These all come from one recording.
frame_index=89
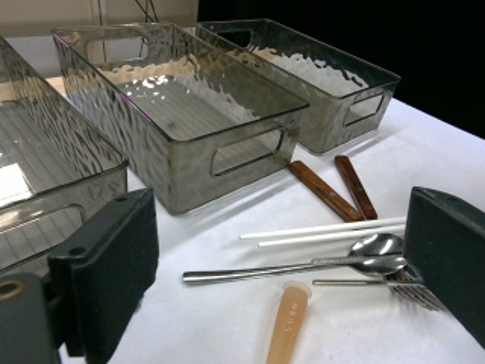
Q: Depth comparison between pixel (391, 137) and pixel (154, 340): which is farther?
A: Pixel (391, 137), by depth.
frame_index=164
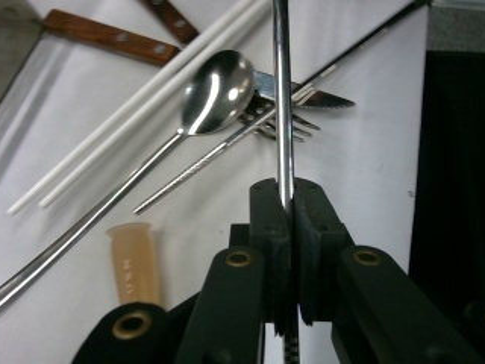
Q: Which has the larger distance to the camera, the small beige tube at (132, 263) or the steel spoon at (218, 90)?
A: The farther one is the steel spoon.
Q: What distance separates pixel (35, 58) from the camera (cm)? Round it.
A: It's roughly 22 cm from the lens.
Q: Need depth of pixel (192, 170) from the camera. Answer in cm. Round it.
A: Estimated at 17 cm.
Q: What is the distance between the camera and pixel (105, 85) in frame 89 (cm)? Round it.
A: Pixel (105, 85) in frame 89 sits about 30 cm away.
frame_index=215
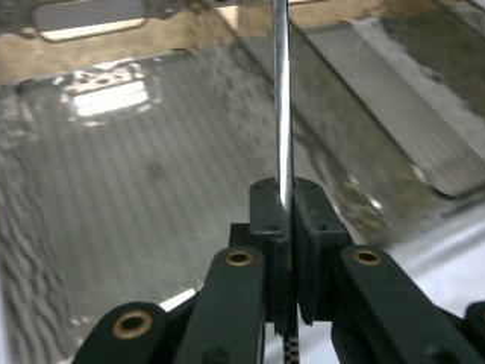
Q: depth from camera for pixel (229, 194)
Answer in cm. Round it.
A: It's roughly 24 cm from the lens.
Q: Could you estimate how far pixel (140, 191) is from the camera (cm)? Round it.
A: Roughly 23 cm from the viewpoint.
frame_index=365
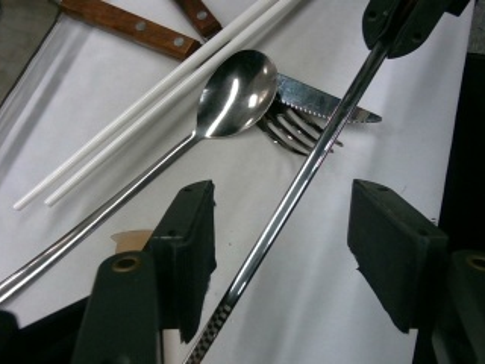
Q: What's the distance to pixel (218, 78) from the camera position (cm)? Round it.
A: Its depth is about 17 cm.
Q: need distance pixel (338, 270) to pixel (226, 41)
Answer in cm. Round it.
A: It's about 14 cm.
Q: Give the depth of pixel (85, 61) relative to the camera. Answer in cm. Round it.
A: The depth is 20 cm.
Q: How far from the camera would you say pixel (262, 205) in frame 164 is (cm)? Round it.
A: Somewhere near 9 cm.
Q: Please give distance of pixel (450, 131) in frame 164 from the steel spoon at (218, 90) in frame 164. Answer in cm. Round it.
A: Just about 17 cm.
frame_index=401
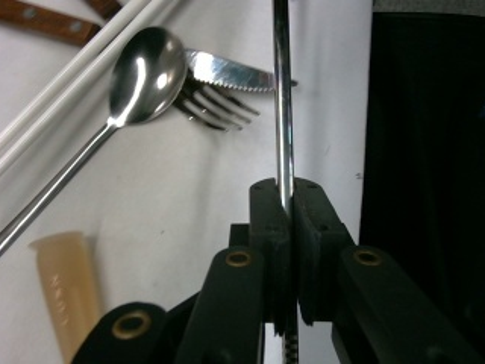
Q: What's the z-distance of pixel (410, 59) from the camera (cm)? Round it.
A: I'd say 24 cm.
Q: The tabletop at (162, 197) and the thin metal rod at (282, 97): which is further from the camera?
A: The tabletop.
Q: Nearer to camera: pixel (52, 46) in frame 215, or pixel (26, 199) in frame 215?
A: Going with pixel (26, 199) in frame 215.
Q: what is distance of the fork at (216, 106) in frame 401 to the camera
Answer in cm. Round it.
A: 16 cm from the camera.
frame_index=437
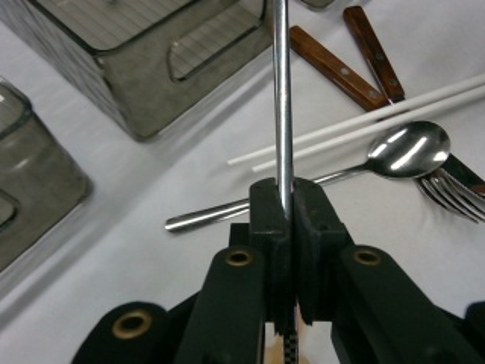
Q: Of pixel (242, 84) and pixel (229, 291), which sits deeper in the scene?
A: Pixel (242, 84) sits farther back.
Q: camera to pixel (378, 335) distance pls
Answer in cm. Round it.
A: That's 5 cm.
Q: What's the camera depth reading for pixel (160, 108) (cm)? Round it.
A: It's roughly 21 cm from the lens.
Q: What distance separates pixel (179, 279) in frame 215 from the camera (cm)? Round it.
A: The camera is 20 cm from pixel (179, 279) in frame 215.
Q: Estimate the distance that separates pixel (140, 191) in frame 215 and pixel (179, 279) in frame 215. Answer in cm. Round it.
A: approx 7 cm
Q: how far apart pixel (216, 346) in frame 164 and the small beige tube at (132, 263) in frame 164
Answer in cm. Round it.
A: Around 11 cm, point to point.
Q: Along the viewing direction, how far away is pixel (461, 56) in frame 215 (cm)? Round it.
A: About 28 cm.
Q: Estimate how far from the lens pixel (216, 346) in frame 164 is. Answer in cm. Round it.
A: Looks like 5 cm.
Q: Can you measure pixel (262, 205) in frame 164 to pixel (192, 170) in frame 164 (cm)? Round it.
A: That's roughly 9 cm.
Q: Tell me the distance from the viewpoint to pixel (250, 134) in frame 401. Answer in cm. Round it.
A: It's about 16 cm away.
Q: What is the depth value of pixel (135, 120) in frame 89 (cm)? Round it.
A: It's roughly 27 cm from the lens.
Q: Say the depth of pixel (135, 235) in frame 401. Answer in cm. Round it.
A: Around 15 cm.
